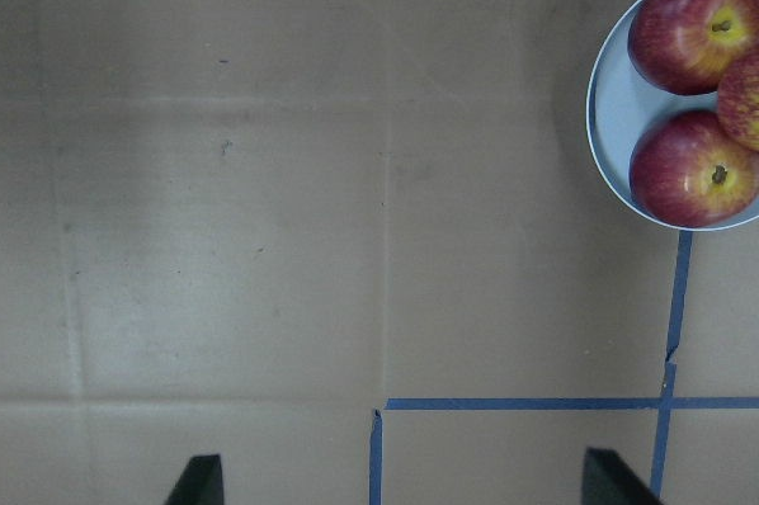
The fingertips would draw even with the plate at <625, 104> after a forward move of 29 cm.
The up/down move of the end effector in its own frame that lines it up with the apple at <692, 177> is 9 cm up.
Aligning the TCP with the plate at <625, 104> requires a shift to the right.
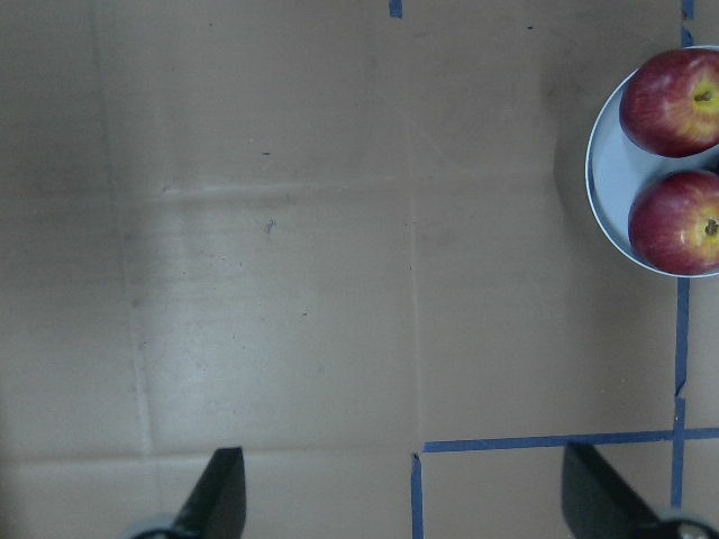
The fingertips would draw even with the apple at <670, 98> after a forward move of 22 cm.
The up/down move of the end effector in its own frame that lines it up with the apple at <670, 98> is 16 cm up.
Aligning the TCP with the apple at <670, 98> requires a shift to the right.
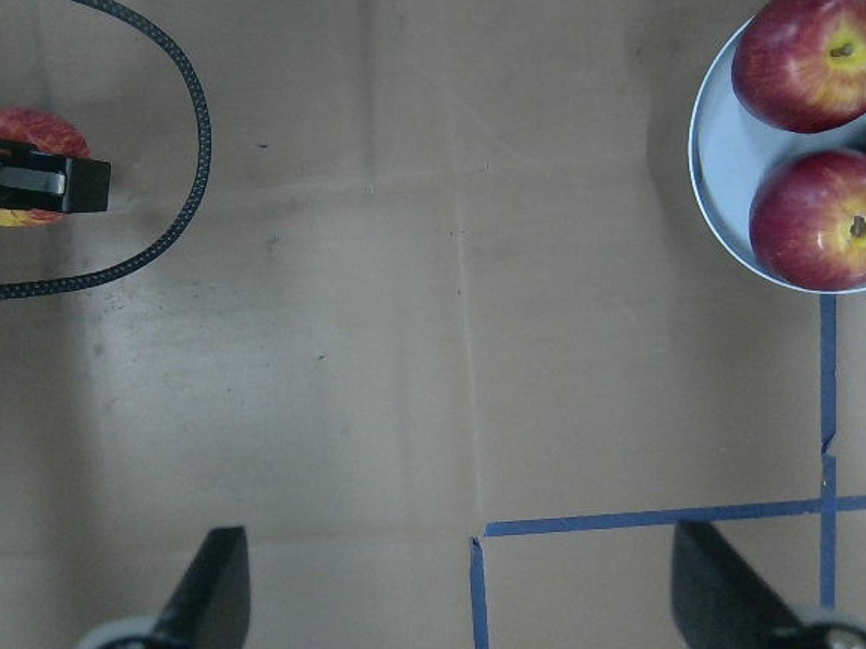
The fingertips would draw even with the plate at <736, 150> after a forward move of 28 cm.
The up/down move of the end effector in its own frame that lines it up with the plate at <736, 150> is 12 cm up.
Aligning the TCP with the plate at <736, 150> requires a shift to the right.
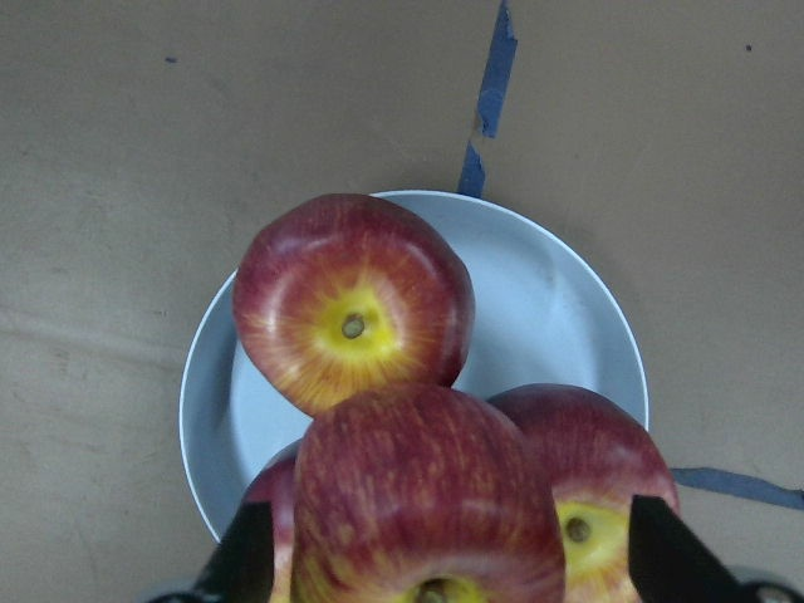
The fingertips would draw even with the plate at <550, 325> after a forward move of 8 cm.
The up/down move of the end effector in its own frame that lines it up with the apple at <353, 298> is 6 cm up.
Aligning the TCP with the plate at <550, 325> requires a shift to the right.
